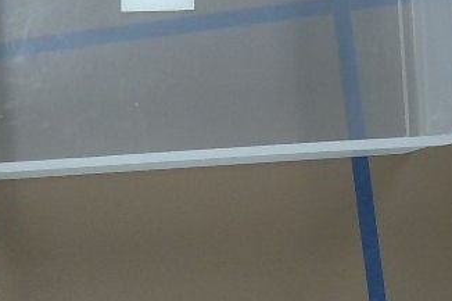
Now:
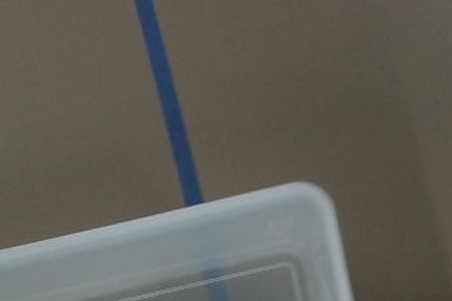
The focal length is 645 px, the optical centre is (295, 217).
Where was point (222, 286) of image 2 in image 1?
out of view
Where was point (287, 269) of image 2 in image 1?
out of view
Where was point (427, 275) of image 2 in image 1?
out of view
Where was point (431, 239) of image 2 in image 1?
out of view
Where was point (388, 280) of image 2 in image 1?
out of view
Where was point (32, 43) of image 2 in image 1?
out of view
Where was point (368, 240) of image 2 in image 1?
out of view
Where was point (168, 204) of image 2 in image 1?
out of view
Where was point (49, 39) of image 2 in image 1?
out of view
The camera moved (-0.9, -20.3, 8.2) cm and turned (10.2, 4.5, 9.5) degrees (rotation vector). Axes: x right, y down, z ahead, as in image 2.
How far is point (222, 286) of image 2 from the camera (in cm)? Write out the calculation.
Match in image 1: out of view, so can't triangulate
Depth ≈ 33.5 cm
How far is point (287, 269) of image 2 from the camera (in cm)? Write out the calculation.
Match in image 1: out of view, so can't triangulate
Depth ≈ 33.7 cm
